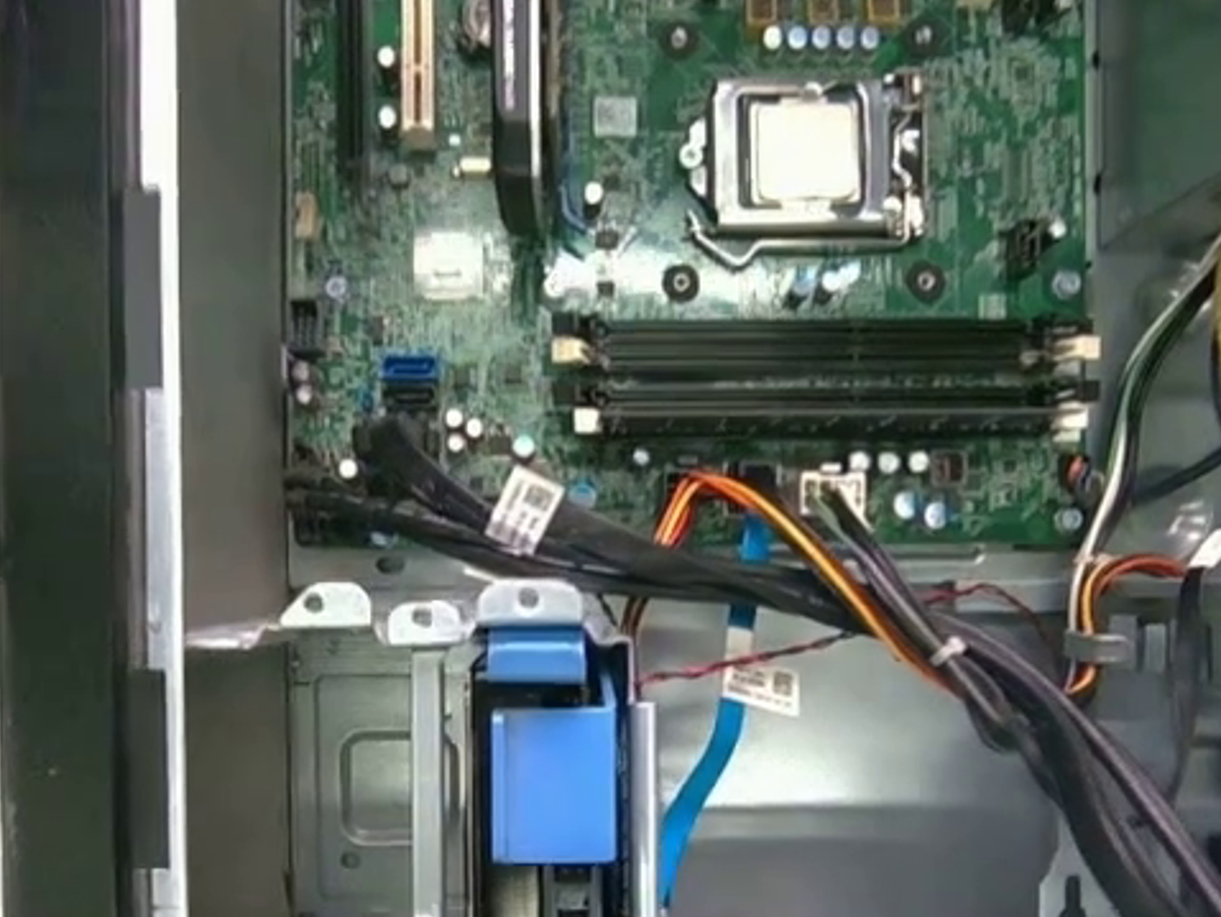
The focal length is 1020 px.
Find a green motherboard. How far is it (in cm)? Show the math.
Pixel: (409, 266)
Opposite edges: (289, 256), (1084, 256)
Apparent size = 1084 - 289 = 795 px
Physical size ≈ 24.6 cm
Distance = focal length × physical size / apparent size = 1020 × 24.6 / 795 = 31.6 cm
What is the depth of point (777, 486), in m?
0.280
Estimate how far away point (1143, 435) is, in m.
0.319
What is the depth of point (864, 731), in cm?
33.1
